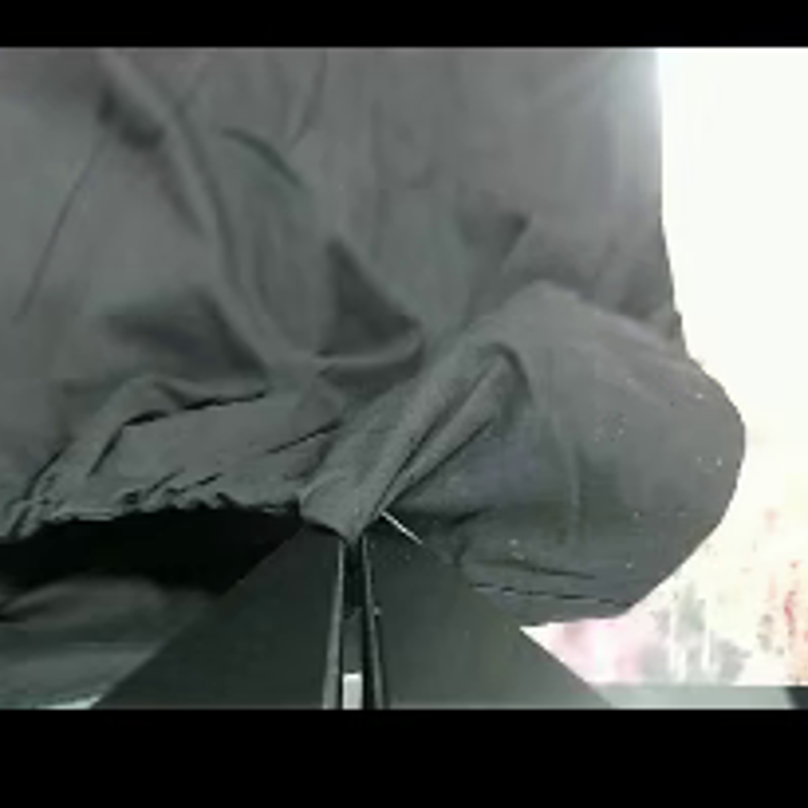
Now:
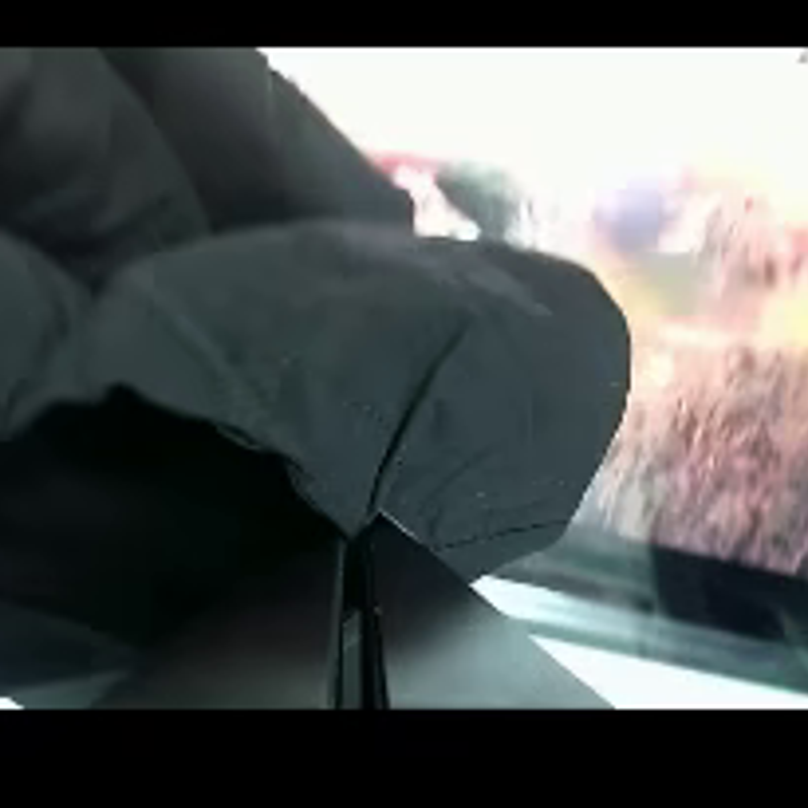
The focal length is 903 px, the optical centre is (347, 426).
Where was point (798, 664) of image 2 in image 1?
out of view
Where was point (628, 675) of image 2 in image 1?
out of view
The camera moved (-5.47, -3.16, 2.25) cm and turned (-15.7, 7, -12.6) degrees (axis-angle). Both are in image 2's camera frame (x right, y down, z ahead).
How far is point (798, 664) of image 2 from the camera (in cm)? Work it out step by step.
Match in image 1: out of view, so can't triangulate
Estimated depth ≈ 44.3 cm
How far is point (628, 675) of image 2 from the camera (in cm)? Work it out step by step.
Match in image 1: out of view, so can't triangulate
Estimated depth ≈ 43.6 cm
